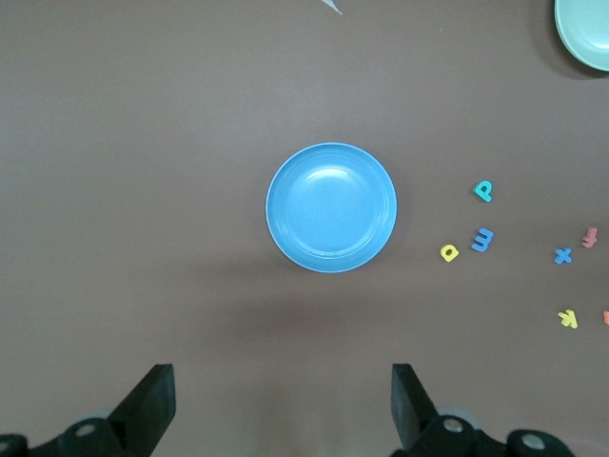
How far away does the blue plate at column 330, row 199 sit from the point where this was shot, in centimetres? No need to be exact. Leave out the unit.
57

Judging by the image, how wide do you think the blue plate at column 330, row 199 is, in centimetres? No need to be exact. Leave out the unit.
20

